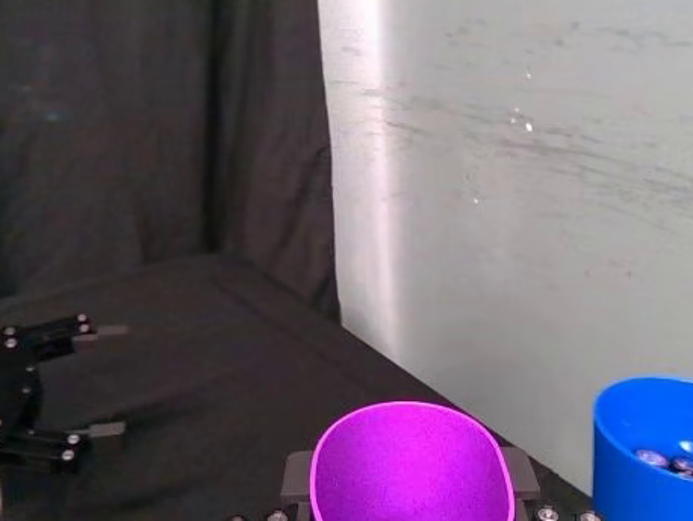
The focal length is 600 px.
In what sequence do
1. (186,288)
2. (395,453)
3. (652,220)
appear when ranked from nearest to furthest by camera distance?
1. (395,453)
2. (652,220)
3. (186,288)

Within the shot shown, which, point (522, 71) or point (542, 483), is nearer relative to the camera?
point (542, 483)

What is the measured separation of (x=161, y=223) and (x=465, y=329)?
1.565 feet

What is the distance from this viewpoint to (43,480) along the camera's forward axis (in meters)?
0.438

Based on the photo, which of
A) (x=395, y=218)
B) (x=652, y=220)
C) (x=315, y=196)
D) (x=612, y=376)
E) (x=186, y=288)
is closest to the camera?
(x=652, y=220)

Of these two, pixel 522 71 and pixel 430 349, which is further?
pixel 430 349

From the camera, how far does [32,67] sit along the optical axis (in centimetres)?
69.9

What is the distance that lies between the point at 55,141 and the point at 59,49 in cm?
10.7

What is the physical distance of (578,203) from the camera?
683 mm

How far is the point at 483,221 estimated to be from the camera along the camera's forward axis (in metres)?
0.829

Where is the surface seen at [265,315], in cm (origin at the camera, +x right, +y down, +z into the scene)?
(-9.1, 6.3, 68.0)

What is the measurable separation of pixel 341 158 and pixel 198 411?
70.0 cm

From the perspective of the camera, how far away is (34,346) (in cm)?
37.4

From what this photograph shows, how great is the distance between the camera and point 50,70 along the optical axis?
709 millimetres

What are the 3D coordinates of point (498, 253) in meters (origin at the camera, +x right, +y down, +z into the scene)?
(0.210, -0.009, 0.818)

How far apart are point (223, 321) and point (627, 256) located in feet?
1.480

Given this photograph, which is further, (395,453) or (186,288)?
(186,288)

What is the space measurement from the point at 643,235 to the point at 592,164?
98mm

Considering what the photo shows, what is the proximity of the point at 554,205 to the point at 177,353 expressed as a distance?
465 mm

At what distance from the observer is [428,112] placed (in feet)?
2.888

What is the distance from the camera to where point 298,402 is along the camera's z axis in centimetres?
52.3

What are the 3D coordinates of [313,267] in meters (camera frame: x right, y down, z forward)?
(-0.049, 0.011, 0.918)

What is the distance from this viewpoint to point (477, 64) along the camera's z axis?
774 mm
